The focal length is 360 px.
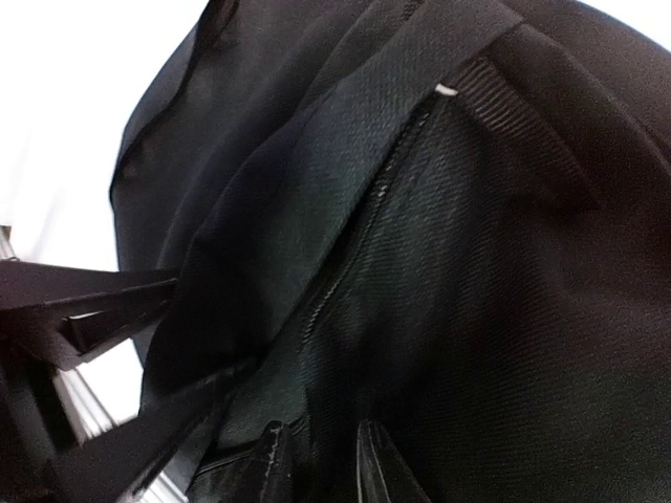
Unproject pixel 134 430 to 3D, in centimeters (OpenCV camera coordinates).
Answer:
(-5.1, 4.7, 7.8)

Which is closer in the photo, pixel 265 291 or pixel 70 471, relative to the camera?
pixel 70 471

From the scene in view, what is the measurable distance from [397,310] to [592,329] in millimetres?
51

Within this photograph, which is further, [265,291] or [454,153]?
[265,291]

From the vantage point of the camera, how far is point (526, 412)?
7.0cm

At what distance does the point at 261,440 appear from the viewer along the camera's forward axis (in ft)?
0.259

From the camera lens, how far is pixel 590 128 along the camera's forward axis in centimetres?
7.8

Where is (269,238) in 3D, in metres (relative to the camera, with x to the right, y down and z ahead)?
(-0.018, -0.004, 0.108)

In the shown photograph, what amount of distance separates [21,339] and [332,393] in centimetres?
10.2

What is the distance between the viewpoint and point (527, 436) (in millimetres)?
68

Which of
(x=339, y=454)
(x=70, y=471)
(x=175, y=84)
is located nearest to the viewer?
(x=70, y=471)

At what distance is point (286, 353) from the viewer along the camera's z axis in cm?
10.6

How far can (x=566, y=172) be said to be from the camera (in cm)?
8.1

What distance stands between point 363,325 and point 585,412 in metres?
0.062

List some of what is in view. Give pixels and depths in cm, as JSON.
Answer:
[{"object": "zip", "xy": [382, 191], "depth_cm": 8.9}]

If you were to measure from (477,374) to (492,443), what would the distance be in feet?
0.060

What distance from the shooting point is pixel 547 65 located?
0.263 ft

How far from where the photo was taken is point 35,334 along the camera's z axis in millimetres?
89
